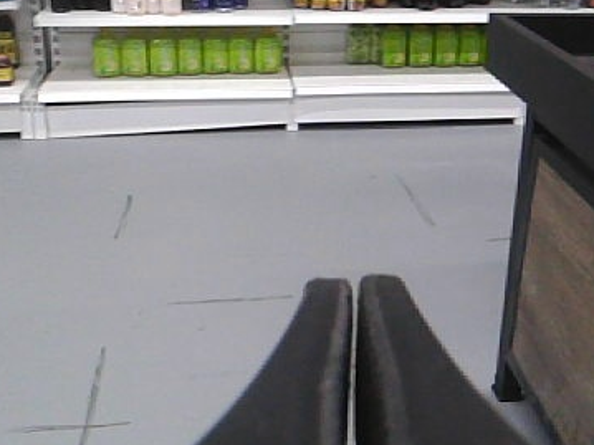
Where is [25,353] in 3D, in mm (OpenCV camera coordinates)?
(-553, 263, 1764)

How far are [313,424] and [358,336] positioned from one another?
22 mm

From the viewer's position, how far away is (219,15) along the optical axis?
286.4cm

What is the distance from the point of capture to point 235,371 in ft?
5.558

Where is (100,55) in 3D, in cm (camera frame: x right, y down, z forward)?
(-71.7, -61.0, 298.7)

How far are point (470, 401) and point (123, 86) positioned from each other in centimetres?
299.5

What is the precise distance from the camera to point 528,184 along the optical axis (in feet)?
4.608

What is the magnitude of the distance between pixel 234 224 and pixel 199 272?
277 millimetres

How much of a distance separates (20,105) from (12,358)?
1338 millimetres

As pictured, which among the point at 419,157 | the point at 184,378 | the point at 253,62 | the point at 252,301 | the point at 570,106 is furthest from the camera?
the point at 253,62

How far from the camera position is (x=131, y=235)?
7.341ft

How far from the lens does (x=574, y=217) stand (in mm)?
1224

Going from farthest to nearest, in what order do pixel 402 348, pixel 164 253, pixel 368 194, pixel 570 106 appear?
pixel 368 194 > pixel 164 253 > pixel 570 106 > pixel 402 348

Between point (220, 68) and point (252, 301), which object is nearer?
point (252, 301)

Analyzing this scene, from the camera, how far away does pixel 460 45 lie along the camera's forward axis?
3.143 meters

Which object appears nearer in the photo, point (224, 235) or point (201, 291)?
point (201, 291)

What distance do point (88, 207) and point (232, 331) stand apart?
0.788 m

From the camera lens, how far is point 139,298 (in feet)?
6.405

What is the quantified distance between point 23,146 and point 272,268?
4.014 feet

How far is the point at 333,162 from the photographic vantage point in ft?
8.880

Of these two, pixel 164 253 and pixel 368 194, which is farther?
pixel 368 194

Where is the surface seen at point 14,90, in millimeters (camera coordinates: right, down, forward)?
(-988, -468, 2911)

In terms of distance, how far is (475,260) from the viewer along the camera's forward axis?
6.889ft
